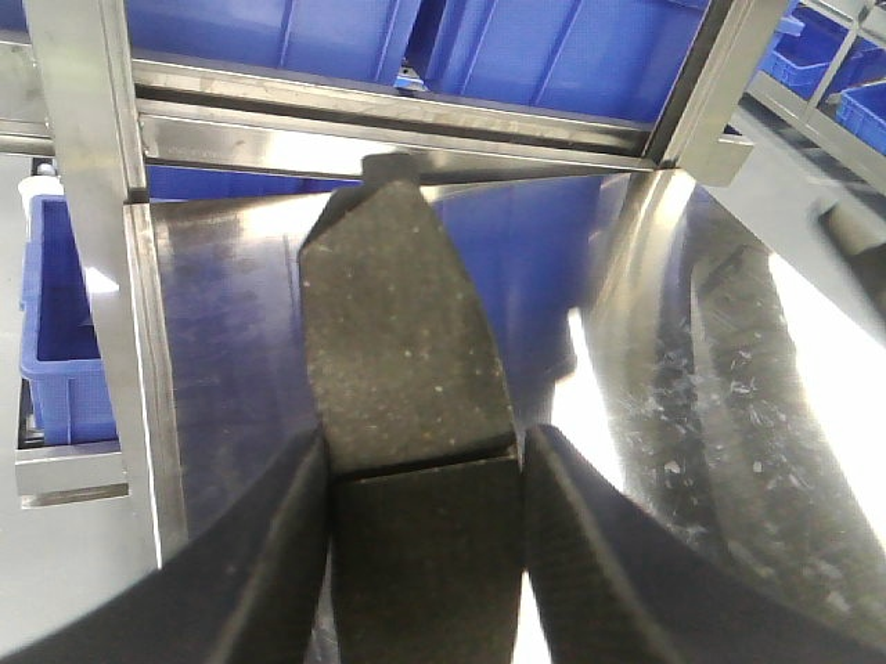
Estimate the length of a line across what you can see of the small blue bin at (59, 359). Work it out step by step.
Physical size: about 30.4 cm
Edges: (30, 228), (78, 441)
Size in the image = sqrt((78 - 30)^2 + (441 - 228)^2) = 218 px
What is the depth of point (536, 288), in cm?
59.6
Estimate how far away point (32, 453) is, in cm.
86.3
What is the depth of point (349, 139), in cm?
64.7
